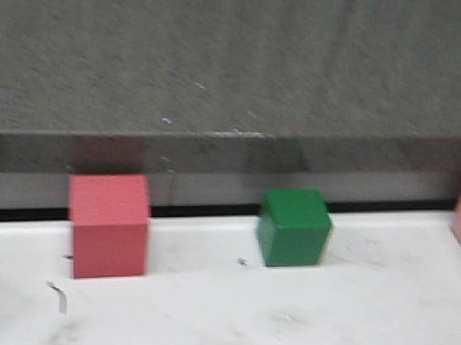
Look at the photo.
Question: Which side edge of the image, left or right, would the large pink-red cube at [111, 210] reach first if pushed sideways along the shortest route out?
A) left
B) right
Answer: A)

Question: Counting pixel columns from the left edge, does the large pink-red cube at [111, 210] come before the middle column?
A) yes
B) no
Answer: A)

